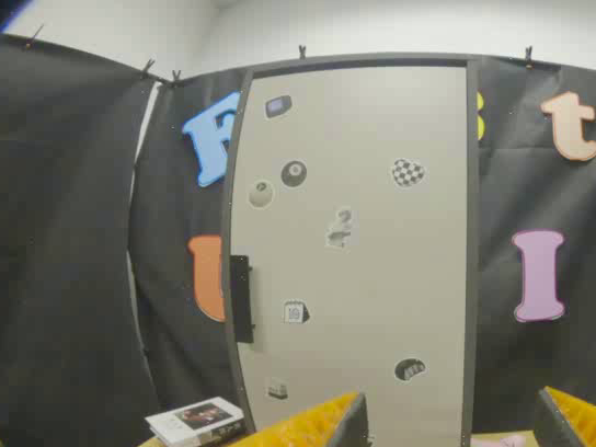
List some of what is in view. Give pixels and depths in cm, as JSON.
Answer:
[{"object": "small box", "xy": [197, 422], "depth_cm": 81.3}, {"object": "dark handle", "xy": [239, 297], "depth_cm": 62.6}, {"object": "shoe cabinet", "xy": [358, 276], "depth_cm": 55.5}]

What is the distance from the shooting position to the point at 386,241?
0.55 meters

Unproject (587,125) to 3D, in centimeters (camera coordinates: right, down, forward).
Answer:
(101.7, -48.1, 98.0)

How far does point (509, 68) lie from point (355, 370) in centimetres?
132.9

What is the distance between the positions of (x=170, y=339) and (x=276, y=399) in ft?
3.12

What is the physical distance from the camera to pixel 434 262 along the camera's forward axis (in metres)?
0.51

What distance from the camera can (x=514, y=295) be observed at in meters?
1.04

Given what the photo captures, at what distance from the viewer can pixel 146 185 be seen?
4.996 ft

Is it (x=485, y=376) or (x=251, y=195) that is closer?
(x=251, y=195)

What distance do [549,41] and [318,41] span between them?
1013mm

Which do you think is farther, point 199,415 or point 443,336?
point 199,415

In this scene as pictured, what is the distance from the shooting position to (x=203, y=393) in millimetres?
1312

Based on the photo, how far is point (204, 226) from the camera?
138.9cm

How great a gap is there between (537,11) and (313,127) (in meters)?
1.44

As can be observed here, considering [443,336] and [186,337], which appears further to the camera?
[186,337]

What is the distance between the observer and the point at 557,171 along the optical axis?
40.66 inches

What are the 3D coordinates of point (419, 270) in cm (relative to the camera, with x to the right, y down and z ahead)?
(18.4, 8.1, 52.2)

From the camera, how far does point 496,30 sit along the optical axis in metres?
1.18
